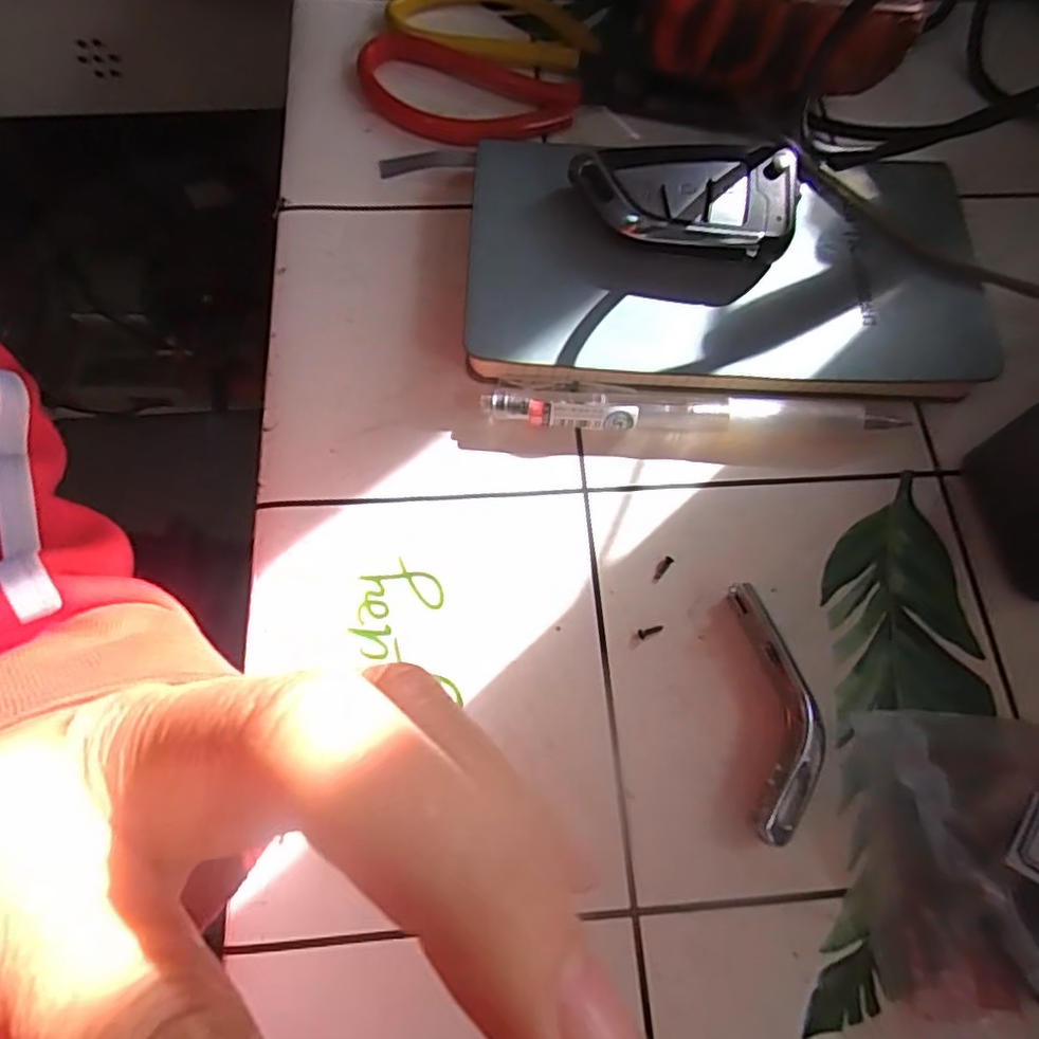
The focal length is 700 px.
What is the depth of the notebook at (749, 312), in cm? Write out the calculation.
Edge pixels: (465, 276), (988, 303)
Real span across the line of sight ≈ 18.4 cm
Span in pixels = √((988 - 465)² + (303 - 276)²) = 524 px
Depth = focal length · real span / span in pixels = 700 · 18.4 / 524 = 24.6 cm
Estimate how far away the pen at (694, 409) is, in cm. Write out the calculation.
Edge pixels: (482, 407), (911, 423)
Real span across the line of sight ≈ 14.2 cm
Span in pixels = √((911 - 482)² + (423 - 407)²) = 429 px
Depth = focal length · real span / span in pixels = 700 · 14.2 / 429 = 23.2 cm
